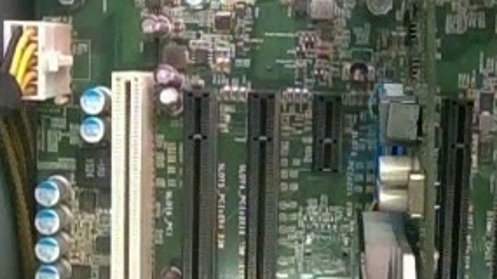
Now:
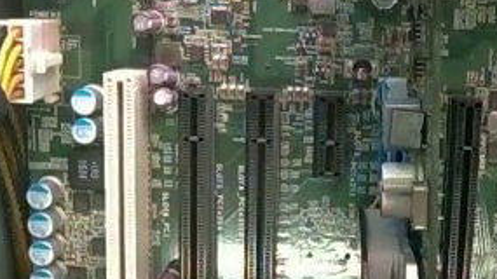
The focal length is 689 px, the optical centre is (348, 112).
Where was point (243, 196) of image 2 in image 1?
[244, 194]
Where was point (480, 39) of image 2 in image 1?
[471, 42]
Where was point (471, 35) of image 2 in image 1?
[463, 39]
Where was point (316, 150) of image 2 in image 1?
[315, 149]
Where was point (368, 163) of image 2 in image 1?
[365, 162]
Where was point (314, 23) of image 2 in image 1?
[313, 28]
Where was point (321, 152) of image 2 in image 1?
[320, 150]
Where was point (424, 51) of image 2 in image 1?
[419, 48]
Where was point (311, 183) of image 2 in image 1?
[309, 182]
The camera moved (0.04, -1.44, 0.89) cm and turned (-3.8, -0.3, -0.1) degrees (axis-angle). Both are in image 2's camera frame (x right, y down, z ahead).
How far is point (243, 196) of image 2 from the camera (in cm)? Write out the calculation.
Same point in image 1: (244, 194)
Lens distortion: small
Corrected for the turn = (244, 194) rotated by (3.8, 0.3, 0.1) degrees = (248, 148)
Disparity in y = 148 - 196 = -48 px
Pixels from centre = 148 - 112 = 36 px
Depth = (focal length * move down - pixels from centre * move ahead) / disparity = (689 * (-1.44) - 36 * 0.89) / (-48) = (-992.16 - 32.04) / (-48) = -1024.2 / (-48) = 21.3 cm
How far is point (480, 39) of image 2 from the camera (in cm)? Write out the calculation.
Same point in image 1: (471, 42)
Lens distortion: small
Corrected for the turn = (471, 42) rotated by (3.8, 0.3, 0.1) degrees = (476, -4)
Disparity in y = -4 - 39 = -43 px
Pixels from centre = -4 - 112 = -116 px
Depth = (focal length * move down - pixels from centre * move ahead) / disparity = (689 * (-1.44) - (-116) * 0.89) / (-43) = (-992.16 - (-103.24)) / (-43) = -888.92 / (-43) = 20.7 cm
